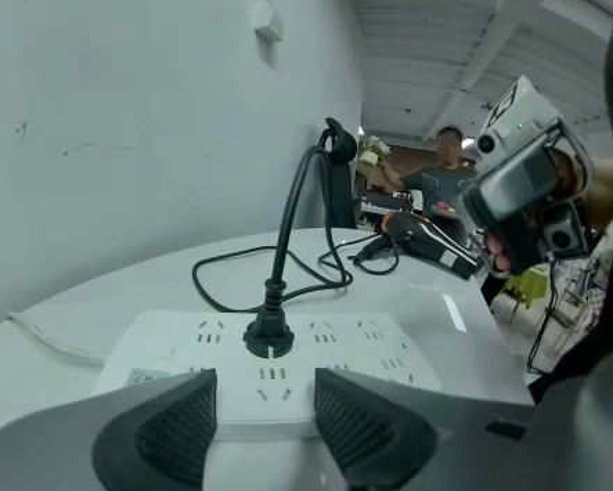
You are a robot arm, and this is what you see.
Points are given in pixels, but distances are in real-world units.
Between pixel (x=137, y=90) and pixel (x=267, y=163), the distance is 43 cm.
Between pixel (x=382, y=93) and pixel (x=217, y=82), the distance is 405 cm.
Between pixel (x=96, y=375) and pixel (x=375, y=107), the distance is 503 cm.
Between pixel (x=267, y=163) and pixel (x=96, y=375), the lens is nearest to pixel (x=96, y=375).
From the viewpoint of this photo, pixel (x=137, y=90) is 23 cm away.
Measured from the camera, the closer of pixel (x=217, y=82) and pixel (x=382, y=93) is pixel (x=217, y=82).
